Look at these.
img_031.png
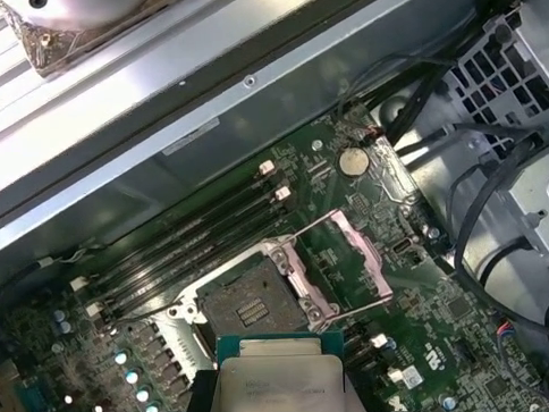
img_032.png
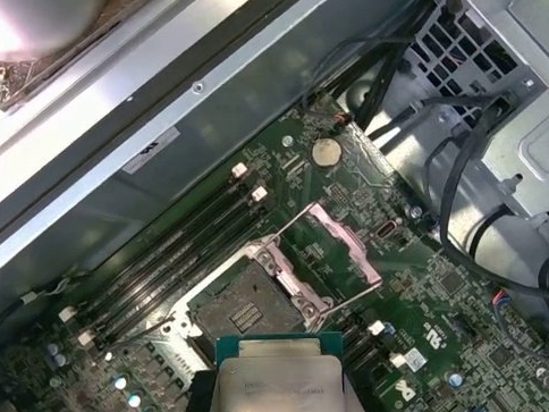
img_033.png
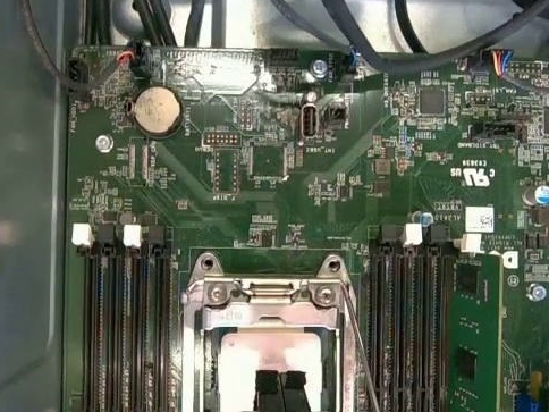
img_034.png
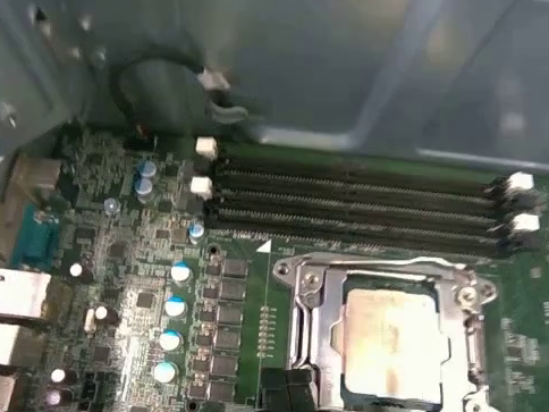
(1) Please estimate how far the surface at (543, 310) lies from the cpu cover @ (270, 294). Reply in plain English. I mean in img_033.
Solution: From the surface at (543, 310) to the cpu cover @ (270, 294) it is 12.5 centimeters.
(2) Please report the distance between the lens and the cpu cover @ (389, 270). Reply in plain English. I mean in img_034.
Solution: The distance from the camera to the cpu cover @ (389, 270) is 20.6 centimeters.
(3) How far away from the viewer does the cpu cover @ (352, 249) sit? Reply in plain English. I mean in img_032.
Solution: The cpu cover @ (352, 249) lies at roughly 25.9 centimeters from the camera.
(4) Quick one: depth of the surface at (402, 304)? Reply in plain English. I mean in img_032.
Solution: Along the camera's viewing axis, the surface at (402, 304) is 30.7 centimeters out.
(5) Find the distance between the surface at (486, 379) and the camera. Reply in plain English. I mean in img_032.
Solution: The surface at (486, 379) lies at roughly 30.3 centimeters from the camera.
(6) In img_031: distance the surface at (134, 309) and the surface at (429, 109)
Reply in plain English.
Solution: The Euclidean distance from the surface at (134, 309) to the surface at (429, 109) measures 25.9 centimeters.
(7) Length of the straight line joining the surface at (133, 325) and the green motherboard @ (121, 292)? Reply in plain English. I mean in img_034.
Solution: The segment joining the surface at (133, 325) and the green motherboard @ (121, 292) has a length of 1.5 centimeters.
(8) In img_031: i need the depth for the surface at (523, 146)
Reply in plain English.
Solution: The distance between the lens and the surface at (523, 146) is 25.3 centimeters.
